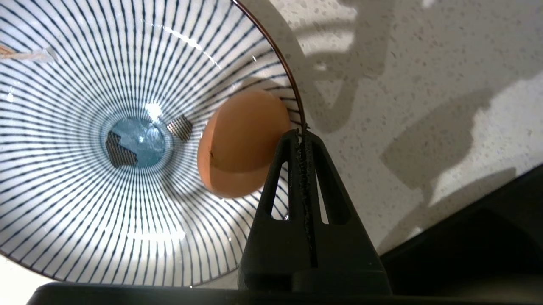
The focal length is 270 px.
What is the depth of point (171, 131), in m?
0.156
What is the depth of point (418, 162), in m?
0.188
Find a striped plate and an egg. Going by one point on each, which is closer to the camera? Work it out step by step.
Striped plate: at (63, 212), depth: about 16.3 cm
Egg: at (241, 143), depth: about 12.6 cm
Compare the depths: 12.6 < 16.3
Closer to the camera: egg
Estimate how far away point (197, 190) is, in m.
0.171
